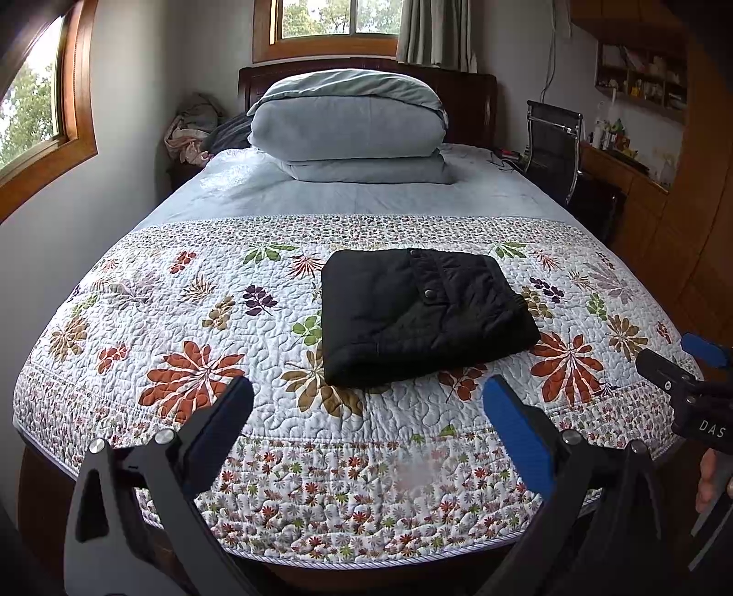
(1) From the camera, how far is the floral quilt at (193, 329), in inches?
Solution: It's 18.5in away.
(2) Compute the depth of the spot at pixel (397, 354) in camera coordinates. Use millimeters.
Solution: It's about 367mm away.
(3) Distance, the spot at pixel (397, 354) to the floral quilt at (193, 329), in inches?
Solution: My estimate is 15.5in.
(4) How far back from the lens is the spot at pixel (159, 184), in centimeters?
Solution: Somewhere near 158.1cm.
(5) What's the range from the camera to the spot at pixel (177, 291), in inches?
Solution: Approximately 21.8in.
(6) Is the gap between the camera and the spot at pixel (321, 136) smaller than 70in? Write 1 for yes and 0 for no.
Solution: 1
